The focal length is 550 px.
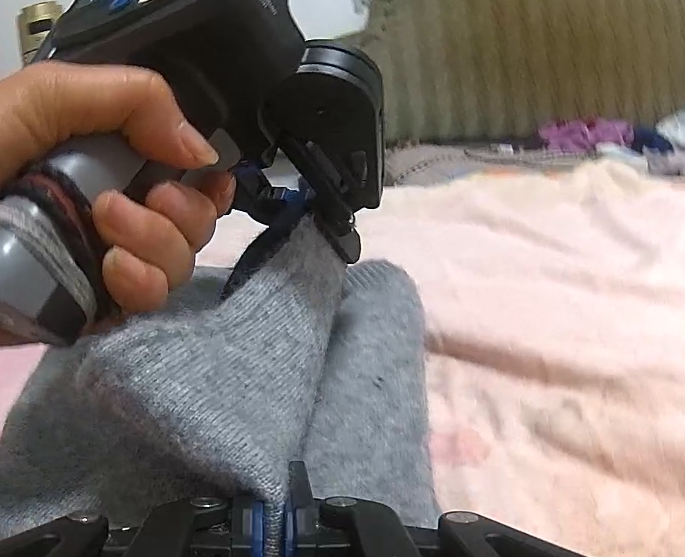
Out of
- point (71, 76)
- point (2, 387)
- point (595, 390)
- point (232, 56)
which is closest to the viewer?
point (71, 76)

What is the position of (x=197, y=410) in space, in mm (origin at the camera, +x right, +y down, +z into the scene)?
(-32, 29, 117)

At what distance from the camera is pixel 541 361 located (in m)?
0.26

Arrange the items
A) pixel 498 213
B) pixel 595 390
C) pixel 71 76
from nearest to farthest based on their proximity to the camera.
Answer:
1. pixel 71 76
2. pixel 595 390
3. pixel 498 213

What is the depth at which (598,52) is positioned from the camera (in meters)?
1.52

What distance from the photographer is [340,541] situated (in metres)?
0.09

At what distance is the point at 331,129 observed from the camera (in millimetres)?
221

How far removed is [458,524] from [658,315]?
11.27 inches

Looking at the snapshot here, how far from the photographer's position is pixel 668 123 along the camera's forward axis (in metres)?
1.54

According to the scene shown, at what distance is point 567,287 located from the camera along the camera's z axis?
36.8 centimetres

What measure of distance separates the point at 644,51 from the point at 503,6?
52.8 centimetres

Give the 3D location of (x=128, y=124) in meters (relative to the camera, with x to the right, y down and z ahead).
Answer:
(-0.064, -0.049, 0.156)

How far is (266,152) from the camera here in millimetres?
227

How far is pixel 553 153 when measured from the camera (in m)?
1.32

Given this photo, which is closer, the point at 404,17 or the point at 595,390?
the point at 595,390

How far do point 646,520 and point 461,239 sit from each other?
0.36 meters

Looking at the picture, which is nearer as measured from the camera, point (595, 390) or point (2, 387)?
point (595, 390)

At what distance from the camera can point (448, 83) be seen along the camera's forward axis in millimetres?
1529

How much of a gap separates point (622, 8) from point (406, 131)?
0.88m

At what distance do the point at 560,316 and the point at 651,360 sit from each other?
0.08 m

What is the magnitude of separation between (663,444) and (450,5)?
154.7 centimetres

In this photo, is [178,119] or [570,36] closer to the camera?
[178,119]

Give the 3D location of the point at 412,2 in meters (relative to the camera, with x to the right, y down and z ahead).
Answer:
(0.219, -0.802, 1.451)
